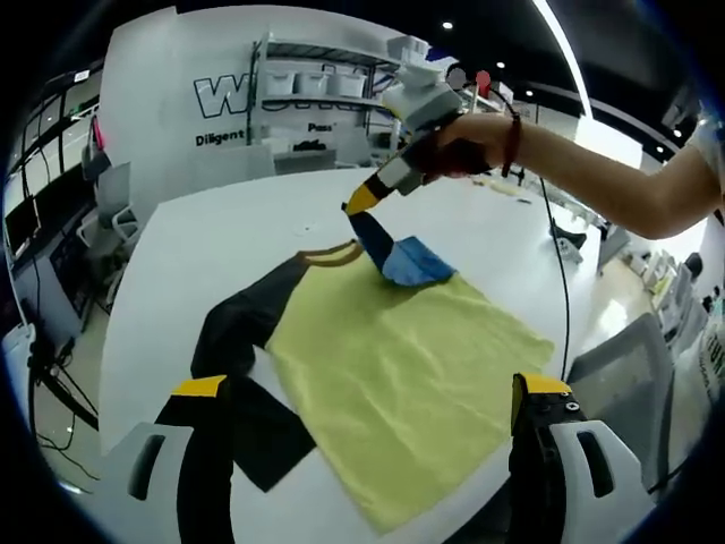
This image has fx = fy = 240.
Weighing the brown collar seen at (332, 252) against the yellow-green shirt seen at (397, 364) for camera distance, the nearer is the yellow-green shirt.
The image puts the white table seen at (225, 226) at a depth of 543mm.
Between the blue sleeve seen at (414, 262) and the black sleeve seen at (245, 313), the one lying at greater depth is the blue sleeve.
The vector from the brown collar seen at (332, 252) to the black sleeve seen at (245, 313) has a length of 223mm.
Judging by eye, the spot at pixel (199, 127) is 1625mm from the camera.
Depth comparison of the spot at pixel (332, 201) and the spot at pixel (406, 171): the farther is the spot at pixel (332, 201).
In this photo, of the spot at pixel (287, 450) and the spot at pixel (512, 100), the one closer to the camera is the spot at pixel (287, 450).
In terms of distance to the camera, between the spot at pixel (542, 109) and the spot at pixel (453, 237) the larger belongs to the spot at pixel (542, 109).
